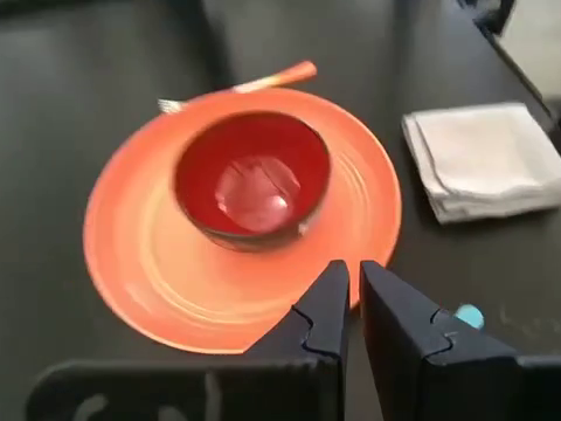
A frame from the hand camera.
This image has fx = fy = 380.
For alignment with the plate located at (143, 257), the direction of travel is left.
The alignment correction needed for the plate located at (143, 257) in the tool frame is 15.4 cm left and 8.1 cm down.
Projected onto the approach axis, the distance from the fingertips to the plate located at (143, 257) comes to 17.6 cm.
